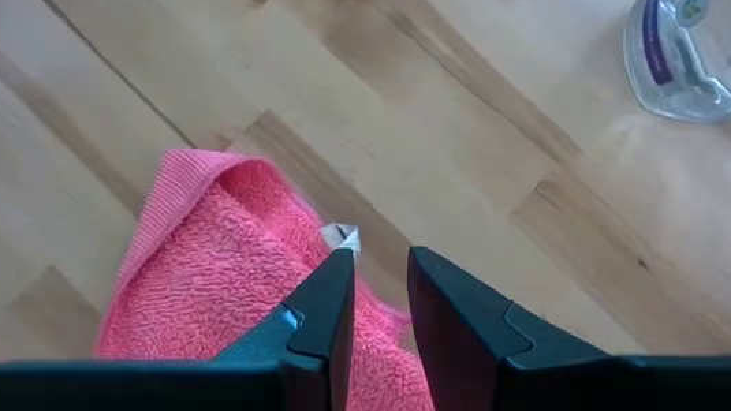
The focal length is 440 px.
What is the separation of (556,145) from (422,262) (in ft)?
0.583

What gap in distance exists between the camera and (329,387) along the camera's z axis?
6.1 centimetres

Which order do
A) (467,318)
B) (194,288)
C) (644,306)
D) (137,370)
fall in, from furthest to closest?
1. (644,306)
2. (194,288)
3. (467,318)
4. (137,370)

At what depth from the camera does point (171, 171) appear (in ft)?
0.669

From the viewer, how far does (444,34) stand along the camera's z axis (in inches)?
9.61

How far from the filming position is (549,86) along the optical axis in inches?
9.69

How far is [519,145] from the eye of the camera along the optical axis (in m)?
0.241

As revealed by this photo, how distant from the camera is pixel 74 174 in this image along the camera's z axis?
0.723ft

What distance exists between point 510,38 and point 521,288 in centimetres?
13.7

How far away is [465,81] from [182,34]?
0.509 feet

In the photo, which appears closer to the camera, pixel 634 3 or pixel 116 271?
pixel 116 271

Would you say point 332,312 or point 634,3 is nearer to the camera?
point 332,312

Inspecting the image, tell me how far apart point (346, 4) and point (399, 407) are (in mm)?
207

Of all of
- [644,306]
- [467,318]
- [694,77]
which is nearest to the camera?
[467,318]

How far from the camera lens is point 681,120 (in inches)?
9.82

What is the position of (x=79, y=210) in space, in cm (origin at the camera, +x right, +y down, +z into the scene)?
(-14.6, 0.3, 21.9)

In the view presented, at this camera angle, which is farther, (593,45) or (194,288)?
(593,45)

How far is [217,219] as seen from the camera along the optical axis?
0.647 ft

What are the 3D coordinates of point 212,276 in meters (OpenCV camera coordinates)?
(-0.066, 0.030, 0.188)

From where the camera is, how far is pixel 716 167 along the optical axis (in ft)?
0.818

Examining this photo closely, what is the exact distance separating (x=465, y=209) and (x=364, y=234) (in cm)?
5.5

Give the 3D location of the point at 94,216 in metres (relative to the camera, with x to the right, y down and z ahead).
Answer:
(-0.138, 0.006, 0.219)

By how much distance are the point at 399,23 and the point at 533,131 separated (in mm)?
94
